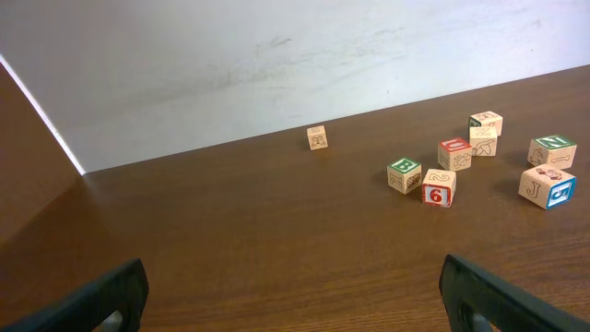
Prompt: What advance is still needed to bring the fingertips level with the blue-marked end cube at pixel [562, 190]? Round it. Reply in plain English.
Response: The blue-marked end cube at pixel [562, 190] is 18 cm ahead.

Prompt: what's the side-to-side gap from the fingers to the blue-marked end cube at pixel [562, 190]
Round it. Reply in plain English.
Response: 27 cm to the right or so.

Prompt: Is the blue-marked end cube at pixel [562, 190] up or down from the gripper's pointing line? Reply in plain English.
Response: To aim directly at the blue-marked end cube at pixel [562, 190], the end effector must shift, in its own frame, down.

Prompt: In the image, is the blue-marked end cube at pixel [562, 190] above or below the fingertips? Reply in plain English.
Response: The blue-marked end cube at pixel [562, 190] appears above the fingertips in the image.

